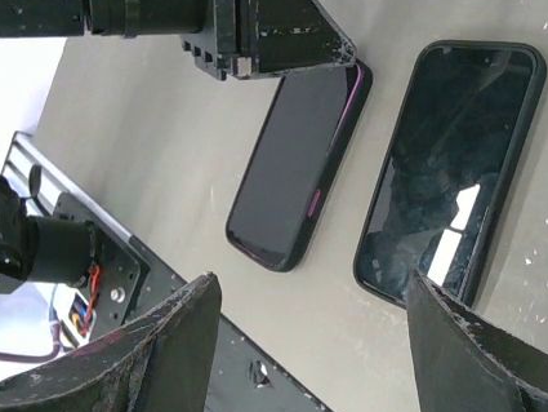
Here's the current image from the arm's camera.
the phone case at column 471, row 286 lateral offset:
0.08 meters to the right.
